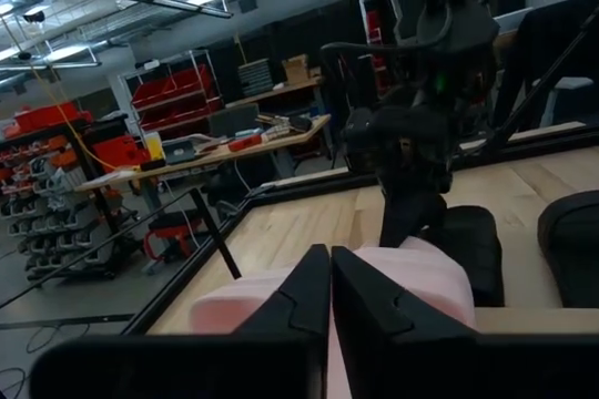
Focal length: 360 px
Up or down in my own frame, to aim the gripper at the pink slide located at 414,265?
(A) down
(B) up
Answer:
A
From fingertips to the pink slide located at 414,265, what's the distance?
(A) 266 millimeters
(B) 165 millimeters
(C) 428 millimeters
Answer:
B
